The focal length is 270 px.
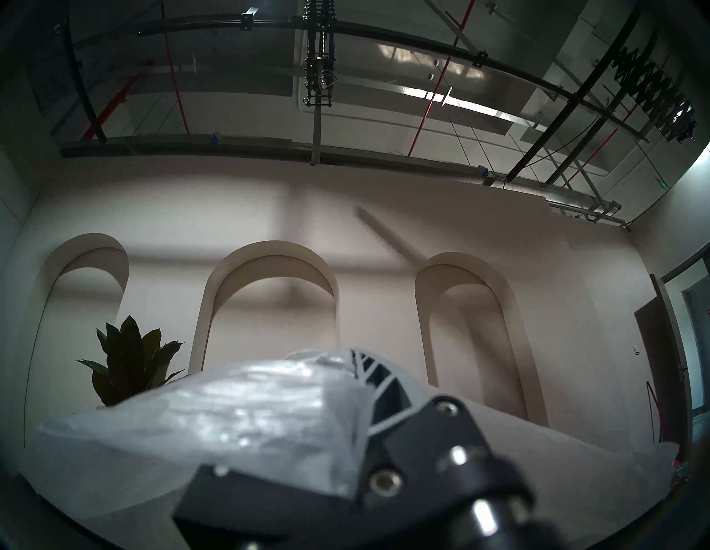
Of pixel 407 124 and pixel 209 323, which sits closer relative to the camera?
pixel 209 323

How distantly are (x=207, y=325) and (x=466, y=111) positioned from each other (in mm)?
4447

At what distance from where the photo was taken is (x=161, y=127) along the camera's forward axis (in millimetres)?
3441

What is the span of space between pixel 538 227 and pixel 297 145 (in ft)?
7.357

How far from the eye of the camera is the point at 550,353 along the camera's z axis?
169.1 centimetres

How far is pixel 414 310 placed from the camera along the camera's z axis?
1688 mm

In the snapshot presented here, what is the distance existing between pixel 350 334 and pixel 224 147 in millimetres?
1774

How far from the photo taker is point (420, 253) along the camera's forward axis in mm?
1912

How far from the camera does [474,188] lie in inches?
93.73

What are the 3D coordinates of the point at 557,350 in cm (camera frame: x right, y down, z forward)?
(145.0, 53.5, 171.4)

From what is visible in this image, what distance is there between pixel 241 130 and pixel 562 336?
14.542 feet

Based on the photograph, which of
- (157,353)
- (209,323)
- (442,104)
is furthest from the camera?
(442,104)

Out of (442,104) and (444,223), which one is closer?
(444,223)

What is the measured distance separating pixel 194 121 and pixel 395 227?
11.329 ft

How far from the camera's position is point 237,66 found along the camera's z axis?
120.87 inches

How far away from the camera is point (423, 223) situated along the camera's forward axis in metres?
2.057

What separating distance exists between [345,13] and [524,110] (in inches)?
115.26

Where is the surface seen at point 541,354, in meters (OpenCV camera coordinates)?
(1.293, 0.543, 1.682)

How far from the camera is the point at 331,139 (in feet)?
12.931

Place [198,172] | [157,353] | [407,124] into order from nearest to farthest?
[157,353] < [198,172] < [407,124]

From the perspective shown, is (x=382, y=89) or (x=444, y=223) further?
(x=382, y=89)

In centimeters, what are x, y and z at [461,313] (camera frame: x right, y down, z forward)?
(81.1, 29.2, 195.1)

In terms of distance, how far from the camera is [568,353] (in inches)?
67.60
